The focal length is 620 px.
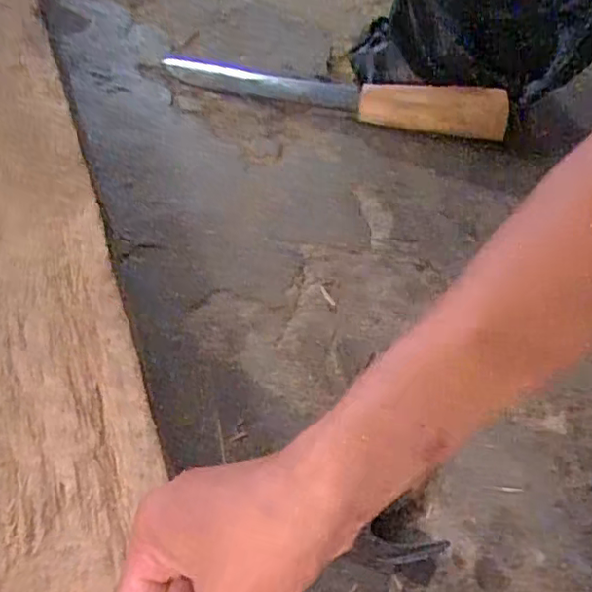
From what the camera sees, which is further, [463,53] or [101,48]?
[463,53]

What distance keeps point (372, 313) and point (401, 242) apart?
0.243 ft

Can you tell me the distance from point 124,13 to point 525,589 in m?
0.62

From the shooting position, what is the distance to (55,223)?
0.42m

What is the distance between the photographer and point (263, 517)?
23.1cm

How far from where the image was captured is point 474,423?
24.4 centimetres

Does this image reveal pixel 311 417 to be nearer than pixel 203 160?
Yes

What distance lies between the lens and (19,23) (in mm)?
549

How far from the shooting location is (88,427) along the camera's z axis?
0.35 m

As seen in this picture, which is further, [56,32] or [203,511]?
[56,32]

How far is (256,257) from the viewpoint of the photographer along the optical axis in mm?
479

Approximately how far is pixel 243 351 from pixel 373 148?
0.23 meters

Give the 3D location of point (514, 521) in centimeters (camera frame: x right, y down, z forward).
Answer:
(13.3, 13.8, 37.6)

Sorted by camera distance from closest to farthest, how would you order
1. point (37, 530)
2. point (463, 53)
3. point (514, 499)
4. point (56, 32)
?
point (37, 530) < point (514, 499) < point (56, 32) < point (463, 53)

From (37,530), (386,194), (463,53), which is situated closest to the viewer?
(37,530)

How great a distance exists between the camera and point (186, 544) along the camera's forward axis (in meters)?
0.25

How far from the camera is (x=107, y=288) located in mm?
393

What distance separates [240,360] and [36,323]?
0.444 ft

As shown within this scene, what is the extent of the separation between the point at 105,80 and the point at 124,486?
1.317ft

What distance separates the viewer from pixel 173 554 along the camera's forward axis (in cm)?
25.4

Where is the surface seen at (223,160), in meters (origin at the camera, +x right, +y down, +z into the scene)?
(-0.063, -0.118, 0.537)

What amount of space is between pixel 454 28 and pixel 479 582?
20.14 inches

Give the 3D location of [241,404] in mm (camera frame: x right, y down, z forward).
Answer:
(-36, 73, 412)
